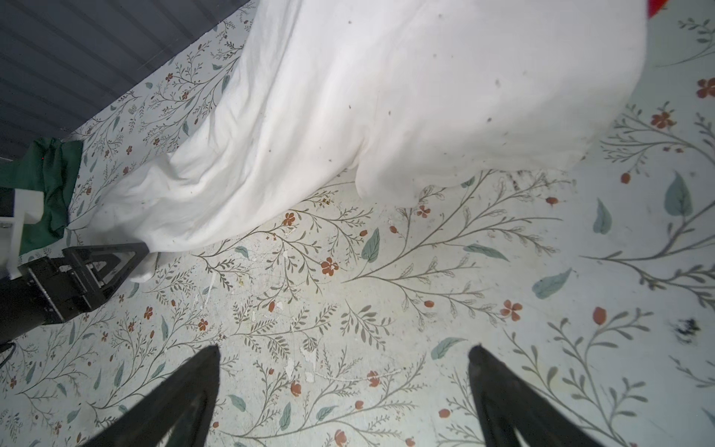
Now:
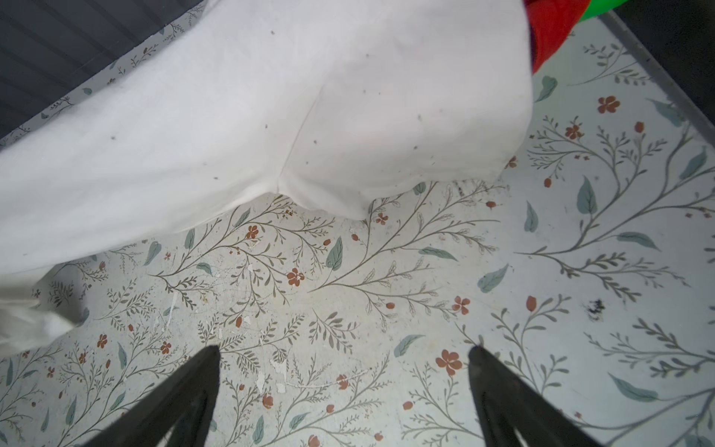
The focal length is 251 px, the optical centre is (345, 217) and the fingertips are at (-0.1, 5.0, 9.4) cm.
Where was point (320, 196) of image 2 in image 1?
[371, 183]
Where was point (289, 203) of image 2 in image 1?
[326, 192]
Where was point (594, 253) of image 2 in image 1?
[687, 262]
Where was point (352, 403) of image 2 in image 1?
[382, 402]
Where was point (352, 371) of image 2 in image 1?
[384, 368]
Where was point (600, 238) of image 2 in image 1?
[696, 245]
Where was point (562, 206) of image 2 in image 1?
[644, 205]
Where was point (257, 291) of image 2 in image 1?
[291, 278]
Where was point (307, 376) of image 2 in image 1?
[336, 369]
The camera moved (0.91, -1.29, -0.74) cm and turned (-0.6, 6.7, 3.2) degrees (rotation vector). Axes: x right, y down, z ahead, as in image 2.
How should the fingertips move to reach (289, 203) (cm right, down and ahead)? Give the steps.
Match in image 1: (326, 192)
Lens distortion: small
With the camera's turn undone = (326, 192) rotated by (0.6, -6.7, -3.2) degrees = (295, 191)
Parallax in y = 191 - 203 = -12 px
Pixels from centre = 191 - 217 = -26 px
Depth = (focal length * move down - pixels from centre * move ahead) / parallax = (251 * (-1.29) - (-26) * (-0.74)) / (-12) = (-323.79 - 19.24) / (-12) = -343.03 / (-12) = 28.6 cm
Right of the camera = (x - centre x) * depth / focal length = (289 - 345) * 28.6 / 251 = -6.4 cm
Down from the camera = (y - centre y) * depth / focal length = (203 - 217) * 28.6 / 251 = -1.6 cm
From the fingertips = (right, down, depth) - fingertips = (-6.4, -1.6, 28.6) - (-0.1, 5.0, 9.4) = (-6.3, -6.6, 19.2) cm
Would the fingertips close on that exact spot? no
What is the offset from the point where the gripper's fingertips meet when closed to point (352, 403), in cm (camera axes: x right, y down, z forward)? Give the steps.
Match in image 1: (382, 402)
Lens distortion: small
With the camera's turn undone = (382, 402) rotated by (0.6, -6.7, -3.2) degrees = (362, 394)
Parallax in x = 362 - 352 = 10 px
Pixels from centre = 362 - 345 = 17 px
Depth = (focal length * move right - pixels from centre * move ahead) / parallax = (251 * 0.91 - 17 * (-0.74)) / 10 = (228.41 - (-12.58)) / 10 = 240.99 / 10 = 24.1 cm
Right of the camera ≈ 0.7 cm
Down from the camera ≈ 16.7 cm
From the fingertips = (right, down, depth) - fingertips = (0.7, 16.7, 24.1) - (-0.1, 5.0, 9.4) = (0.8, 11.7, 14.7) cm
Would the fingertips close on that exact spot? no
